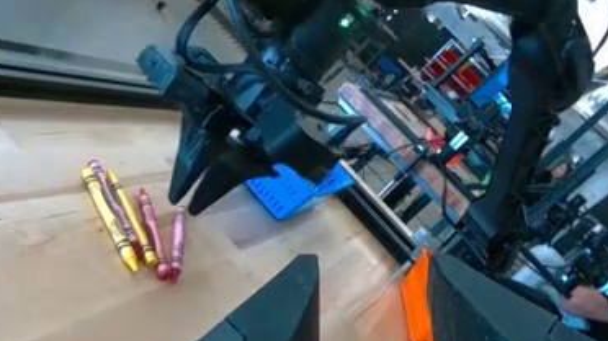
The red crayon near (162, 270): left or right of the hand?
My answer: left.
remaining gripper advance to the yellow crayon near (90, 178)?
Looks like 262 mm.
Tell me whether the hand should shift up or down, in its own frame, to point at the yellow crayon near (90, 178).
Go down.
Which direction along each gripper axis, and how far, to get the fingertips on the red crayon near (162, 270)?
Move the gripper 128 mm left, 121 mm down and 228 mm forward.
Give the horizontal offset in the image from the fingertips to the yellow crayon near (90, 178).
My estimate is 184 mm left.
